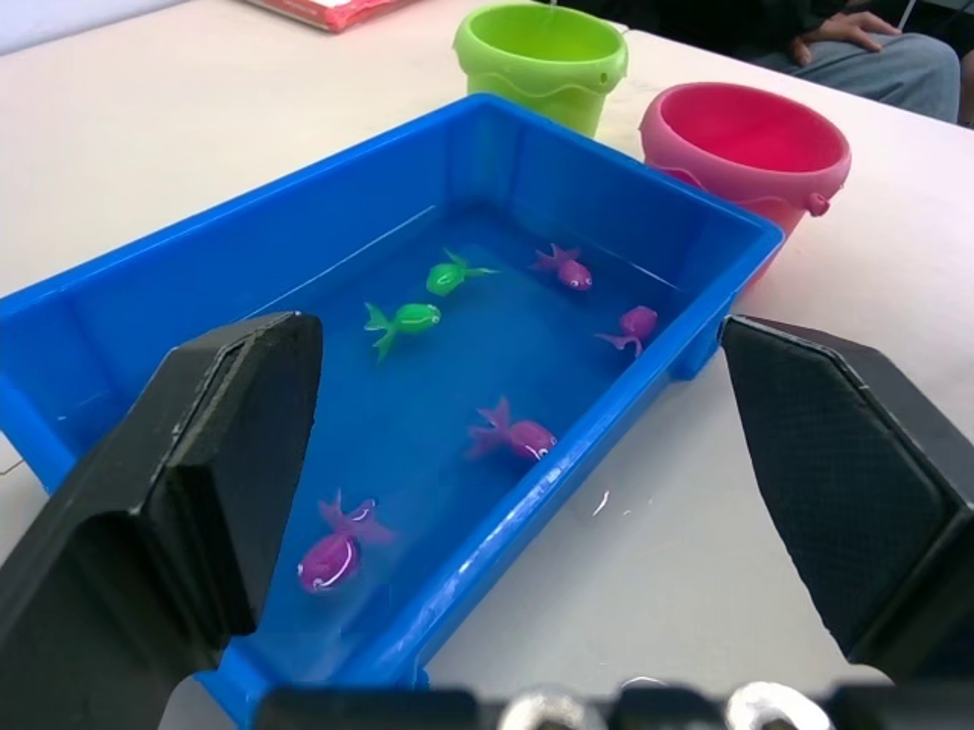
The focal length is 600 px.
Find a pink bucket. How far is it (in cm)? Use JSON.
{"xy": [741, 143], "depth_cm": 38.1}
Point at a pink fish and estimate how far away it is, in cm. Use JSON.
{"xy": [636, 323], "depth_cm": 30.6}
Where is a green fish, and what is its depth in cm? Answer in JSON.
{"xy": [414, 318], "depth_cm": 29.3}
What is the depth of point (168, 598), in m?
0.06
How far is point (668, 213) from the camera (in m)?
0.31
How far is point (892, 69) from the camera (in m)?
0.92
